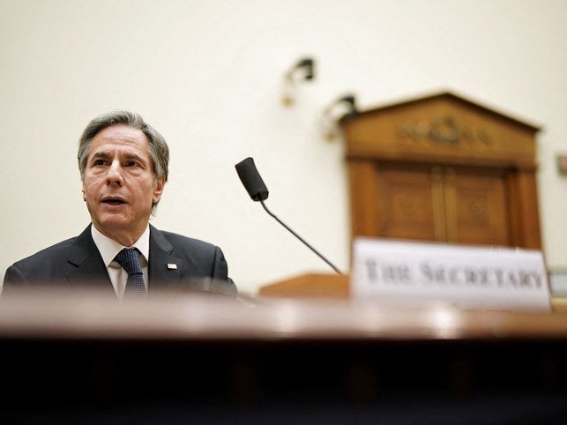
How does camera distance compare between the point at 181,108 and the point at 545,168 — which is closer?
the point at 181,108

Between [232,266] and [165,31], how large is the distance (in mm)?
1482

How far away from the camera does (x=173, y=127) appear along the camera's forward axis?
12.0 feet

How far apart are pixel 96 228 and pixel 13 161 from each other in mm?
2021

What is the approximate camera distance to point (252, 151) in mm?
3845

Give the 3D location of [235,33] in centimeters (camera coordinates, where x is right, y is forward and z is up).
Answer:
(-31, 393, 115)

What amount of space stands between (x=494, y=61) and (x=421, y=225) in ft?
4.55

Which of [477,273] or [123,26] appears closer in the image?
[477,273]

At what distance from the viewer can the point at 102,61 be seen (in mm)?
3560

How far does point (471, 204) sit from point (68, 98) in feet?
9.09

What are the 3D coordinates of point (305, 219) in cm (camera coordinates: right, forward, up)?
(14, 388, -4)

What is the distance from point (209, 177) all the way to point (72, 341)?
3.09 metres

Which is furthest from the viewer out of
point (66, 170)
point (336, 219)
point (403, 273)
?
point (336, 219)

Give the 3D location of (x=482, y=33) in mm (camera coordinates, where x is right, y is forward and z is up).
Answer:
(1474, 4560, 1321)

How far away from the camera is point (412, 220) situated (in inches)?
165

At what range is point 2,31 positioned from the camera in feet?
11.1

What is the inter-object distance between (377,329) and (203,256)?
109 centimetres

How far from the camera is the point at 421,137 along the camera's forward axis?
4252 millimetres

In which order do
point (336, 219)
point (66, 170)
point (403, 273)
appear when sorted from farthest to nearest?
point (336, 219), point (66, 170), point (403, 273)

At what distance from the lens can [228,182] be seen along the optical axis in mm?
3609

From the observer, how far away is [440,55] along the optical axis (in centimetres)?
443

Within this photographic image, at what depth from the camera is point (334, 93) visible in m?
4.11

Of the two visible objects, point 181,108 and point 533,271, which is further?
point 181,108
